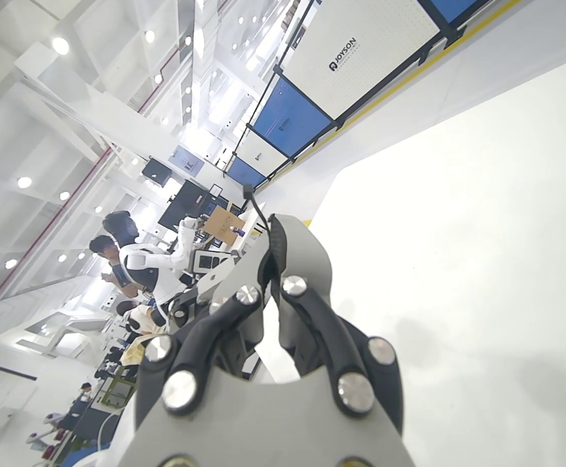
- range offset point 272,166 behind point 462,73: 9.4 feet
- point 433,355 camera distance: 0.8 feet
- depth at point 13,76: 13.3 feet
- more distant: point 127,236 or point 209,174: Point 209,174
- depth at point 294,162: 12.9 feet
